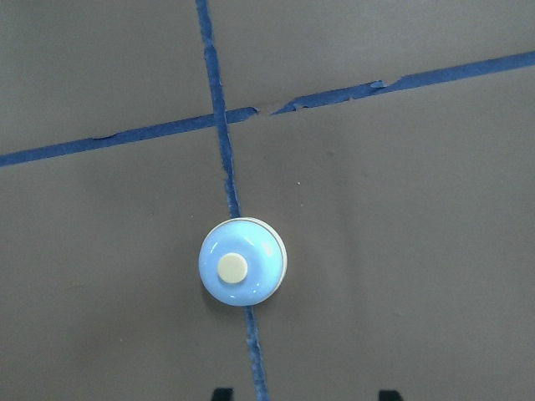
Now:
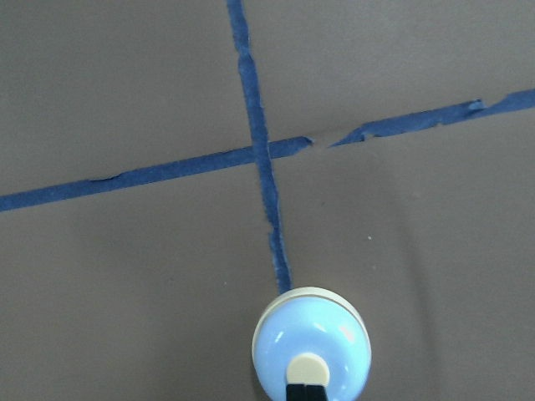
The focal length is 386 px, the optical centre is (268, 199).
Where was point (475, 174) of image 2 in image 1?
[376, 136]
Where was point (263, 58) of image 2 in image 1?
[223, 47]
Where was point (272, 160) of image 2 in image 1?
[228, 125]
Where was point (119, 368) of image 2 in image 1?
[112, 280]
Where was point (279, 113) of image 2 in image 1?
[234, 89]
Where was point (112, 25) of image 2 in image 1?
[111, 21]
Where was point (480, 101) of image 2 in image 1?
[381, 81]
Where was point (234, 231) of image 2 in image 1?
[199, 178]
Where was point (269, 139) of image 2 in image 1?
[226, 109]
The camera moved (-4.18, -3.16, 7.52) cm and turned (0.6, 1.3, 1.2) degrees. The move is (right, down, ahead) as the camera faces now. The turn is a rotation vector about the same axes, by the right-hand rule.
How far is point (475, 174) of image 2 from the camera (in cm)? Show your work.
Same point in image 1: (376, 136)
Lens distortion: small
Without the rotation = (376, 136) rotated by (-0.6, -1.3, -1.2) degrees = (365, 138)
Shift in x = 365 - 475 = -110 px
Pixels from centre = 365 - 268 = 97 px
Depth = (focal length * move right - pixels from centre * move ahead) / shift = (386 * (-4.18) - 97 * 7.52) / (-110) = (-1613.48 - 729.44) / (-110) = -2342.92 / (-110) = 21.3 cm
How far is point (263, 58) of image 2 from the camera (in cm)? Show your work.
Same point in image 1: (223, 47)
Lens distortion: small
Without the rotation = (223, 47) rotated by (-0.6, -1.3, -1.2) degrees = (211, 52)
Shift in x = 211 - 263 = -52 px
Pixels from centre = 211 - 268 = -57 px
Depth = (focal length * move right - pixels from centre * move ahead) / shift = (386 * (-4.18) - (-57) * 7.52) / (-52) = (-1613.48 - (-428.64)) / (-52) = -1184.84 / (-52) = 22.8 cm
